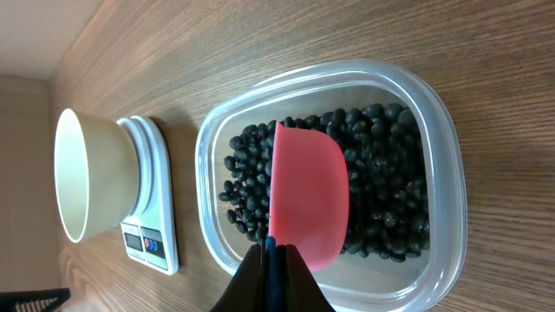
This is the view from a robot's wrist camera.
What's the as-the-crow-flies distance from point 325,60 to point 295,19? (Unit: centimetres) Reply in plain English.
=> The 3D distance between point 325,60 and point 295,19 comes to 4.8 centimetres.
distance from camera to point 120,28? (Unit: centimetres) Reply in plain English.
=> The range from the camera to point 120,28 is 48.3 centimetres.
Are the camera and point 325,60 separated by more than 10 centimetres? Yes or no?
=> yes
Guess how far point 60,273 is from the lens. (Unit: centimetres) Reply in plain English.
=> Seen from the camera, point 60,273 lies at a depth of 92.0 centimetres.
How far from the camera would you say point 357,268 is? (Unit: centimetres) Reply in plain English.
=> Point 357,268 is at a depth of 19.6 centimetres.
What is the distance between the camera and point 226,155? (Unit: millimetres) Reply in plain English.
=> From the lens, point 226,155 is about 210 millimetres away.
